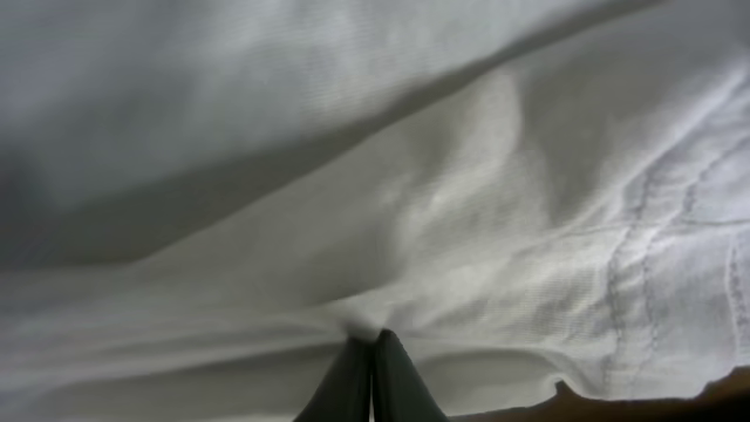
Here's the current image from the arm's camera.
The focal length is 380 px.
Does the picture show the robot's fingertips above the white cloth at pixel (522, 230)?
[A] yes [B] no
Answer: B
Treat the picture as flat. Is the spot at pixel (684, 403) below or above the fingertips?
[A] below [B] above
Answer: A
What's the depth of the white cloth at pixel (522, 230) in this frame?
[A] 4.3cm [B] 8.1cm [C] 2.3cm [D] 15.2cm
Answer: B
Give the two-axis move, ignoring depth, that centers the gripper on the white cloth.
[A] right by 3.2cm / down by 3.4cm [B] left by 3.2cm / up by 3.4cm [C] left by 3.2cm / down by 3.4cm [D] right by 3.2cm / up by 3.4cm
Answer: D
